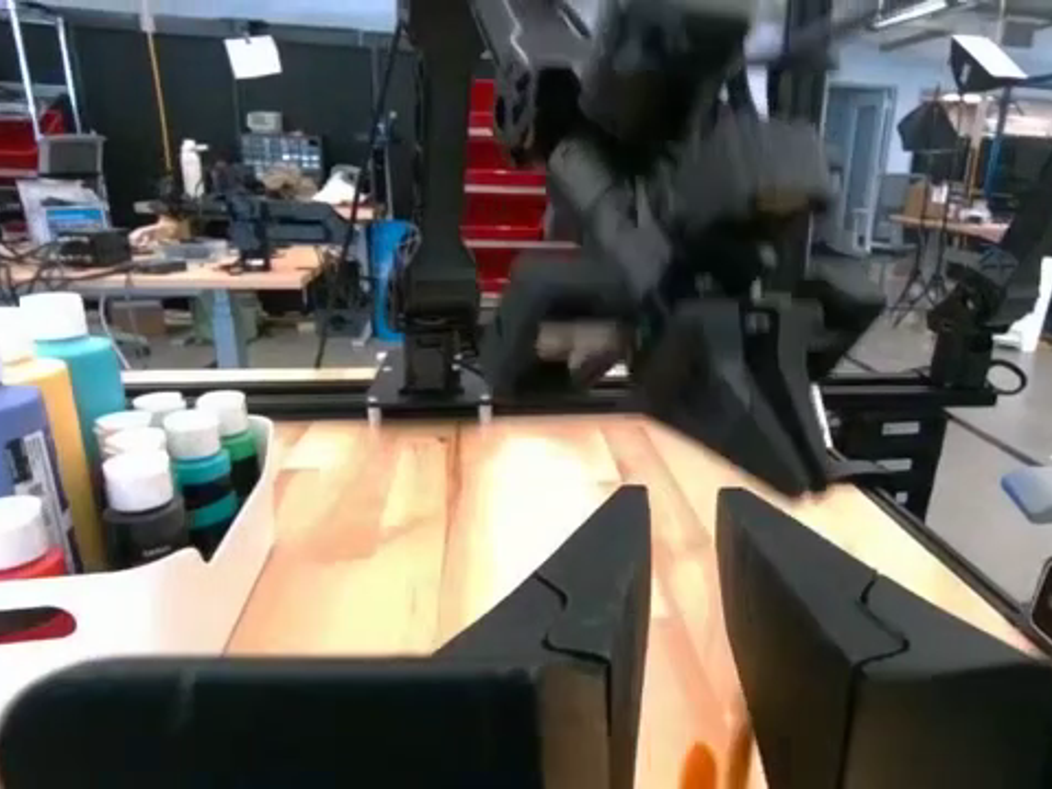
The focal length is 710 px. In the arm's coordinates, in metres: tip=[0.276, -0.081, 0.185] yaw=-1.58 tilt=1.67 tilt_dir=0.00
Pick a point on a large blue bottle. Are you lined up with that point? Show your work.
Large blue bottle: pixel (53, 310)
Going straight down, the gripper lands: below the image
Error right in the image ≈ -0.324 m
Error up in the image ≈ 0.286 m
Image right, in the arm's axes = (cos(yaw), sin(yaw)) = (cos(-1.58), sin(-1.58)) = (-0.009, -1.000)
Image up, in the arm's axes = (-sin(yaw), cos(yaw)) = (1.000, -0.009)
Move = error right × image right + error up × image up = -0.324 × (-0.009, -1.000) + 0.286 × (1.000, -0.009) = (0.289, 0.321) m
New position = tip + move = (0.276, -0.081) + (0.289, 0.321) = (0.565, 0.240) m
Length of the move = √(0.289² + 0.321²) = 0.432 m
Lined up (within 0.02 m)? 0.432 ≥ 0.02, so no
